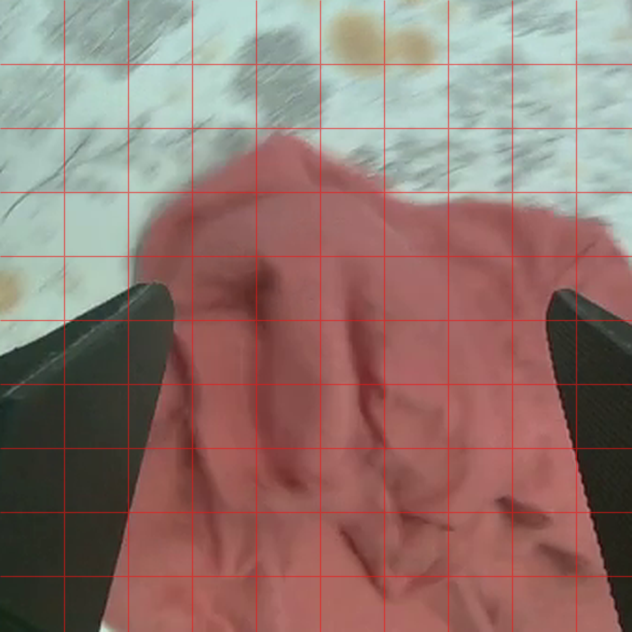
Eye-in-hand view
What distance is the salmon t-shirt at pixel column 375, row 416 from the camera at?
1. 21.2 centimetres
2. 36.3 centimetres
2

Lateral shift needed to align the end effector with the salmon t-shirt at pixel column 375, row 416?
right by 0.9 centimetres

